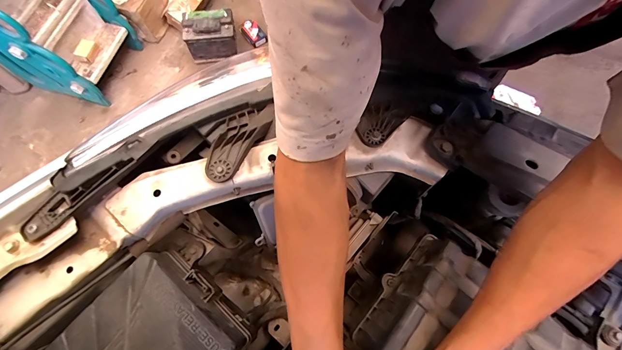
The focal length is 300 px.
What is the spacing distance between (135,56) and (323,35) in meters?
1.895

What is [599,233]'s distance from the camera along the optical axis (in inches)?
9.84

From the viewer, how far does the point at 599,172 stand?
0.257 m

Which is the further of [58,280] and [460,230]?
[460,230]

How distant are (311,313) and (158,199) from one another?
219 millimetres

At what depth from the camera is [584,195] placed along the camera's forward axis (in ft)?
0.861

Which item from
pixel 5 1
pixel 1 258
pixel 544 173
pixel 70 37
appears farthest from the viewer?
pixel 70 37

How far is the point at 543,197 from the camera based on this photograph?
0.290m

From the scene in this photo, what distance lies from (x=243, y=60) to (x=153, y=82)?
0.511m

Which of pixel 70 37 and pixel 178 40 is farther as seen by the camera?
pixel 178 40

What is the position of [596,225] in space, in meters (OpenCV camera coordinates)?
(0.236, 0.041, 0.251)

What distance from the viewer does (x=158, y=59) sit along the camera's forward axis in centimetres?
171.9

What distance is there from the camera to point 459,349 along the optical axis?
11.68 inches

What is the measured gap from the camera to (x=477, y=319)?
0.969ft

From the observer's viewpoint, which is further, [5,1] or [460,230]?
[5,1]

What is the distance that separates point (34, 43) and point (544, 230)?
67.21 inches

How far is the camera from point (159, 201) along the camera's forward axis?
0.359 metres

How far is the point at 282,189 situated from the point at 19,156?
1.858 metres

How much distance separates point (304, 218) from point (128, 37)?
1825 mm

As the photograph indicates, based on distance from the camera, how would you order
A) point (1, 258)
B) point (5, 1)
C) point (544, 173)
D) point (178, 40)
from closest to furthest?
1. point (1, 258)
2. point (544, 173)
3. point (5, 1)
4. point (178, 40)

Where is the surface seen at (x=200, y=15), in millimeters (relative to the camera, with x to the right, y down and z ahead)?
(-557, -806, 1539)

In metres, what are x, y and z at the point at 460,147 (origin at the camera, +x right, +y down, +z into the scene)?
(0.200, -0.037, 0.407)

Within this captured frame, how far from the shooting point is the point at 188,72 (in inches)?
66.26
